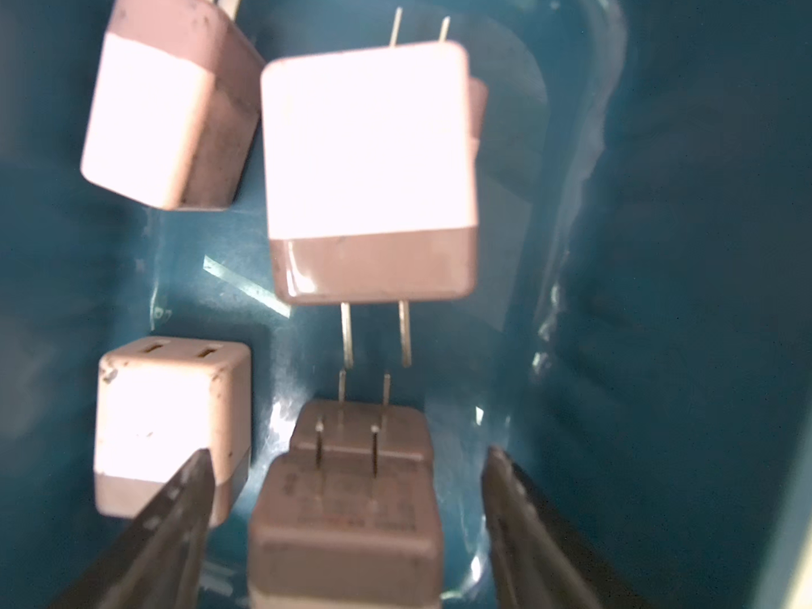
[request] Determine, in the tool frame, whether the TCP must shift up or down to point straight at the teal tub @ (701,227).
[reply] It's up.
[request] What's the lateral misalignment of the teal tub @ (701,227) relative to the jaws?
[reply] From here, 0.074 meters right.
